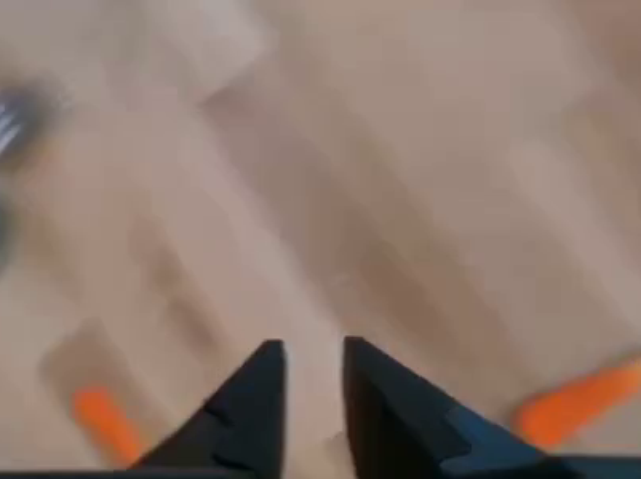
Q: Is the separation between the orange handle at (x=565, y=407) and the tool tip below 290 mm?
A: yes
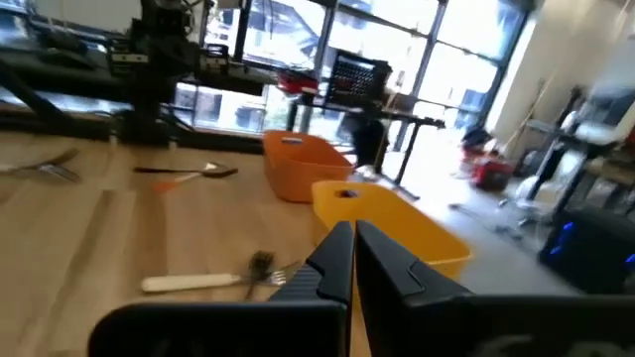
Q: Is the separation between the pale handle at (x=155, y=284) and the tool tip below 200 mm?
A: no
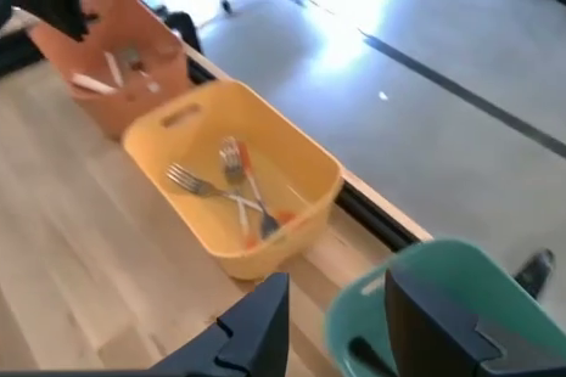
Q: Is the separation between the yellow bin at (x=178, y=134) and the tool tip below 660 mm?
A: yes
